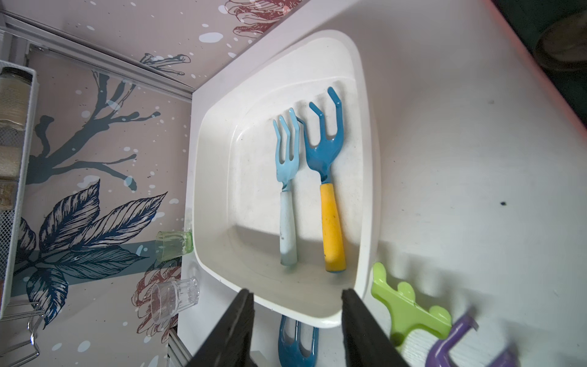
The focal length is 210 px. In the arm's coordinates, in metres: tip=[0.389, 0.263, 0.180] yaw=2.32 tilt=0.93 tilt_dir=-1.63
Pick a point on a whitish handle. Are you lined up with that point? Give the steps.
Whitish handle: pixel (288, 250)
Where the gripper would land, going straight down: (404, 252)
Gap right in the picture ~ -0.150 m
Gap up in the picture ~ -0.011 m
Picture right, in the arm's axes = (cos(yaw), sin(yaw)) = (cos(2.32), sin(2.32)) = (-0.681, 0.732)
Picture up, in the arm's axes = (-sin(yaw), cos(yaw)) = (-0.732, -0.681)
Move = gap right * picture right + gap up * picture up = -0.150 * (-0.681, 0.732) + (-0.011) * (-0.732, -0.681) = (0.110, -0.102) m
New position = tip + move = (0.389, 0.263) + (0.110, -0.102) = (0.499, 0.161) m
Distance to move = sqrt(0.110**2 + (-0.102)**2) = 0.150 m
Lined up (within 0.02 m)? 0.150 >= 0.02, so no
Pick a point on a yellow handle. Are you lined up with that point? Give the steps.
Yellow handle: pixel (335, 260)
Where the gripper would land, going straight down: (404, 252)
Gap right in the picture ~ -0.072 m
Gap up in the picture ~ -0.014 m
Picture right, in the arm's axes = (cos(yaw), sin(yaw)) = (cos(2.32), sin(2.32)) = (-0.681, 0.732)
Picture up, in the arm's axes = (-sin(yaw), cos(yaw)) = (-0.732, -0.681)
Move = gap right * picture right + gap up * picture up = -0.072 * (-0.681, 0.732) + (-0.014) * (-0.732, -0.681) = (0.059, -0.043) m
New position = tip + move = (0.389, 0.263) + (0.059, -0.043) = (0.448, 0.220) m
Distance to move = sqrt(0.059**2 + (-0.043)**2) = 0.073 m
Lined up (within 0.02 m)? 0.073 >= 0.02, so no
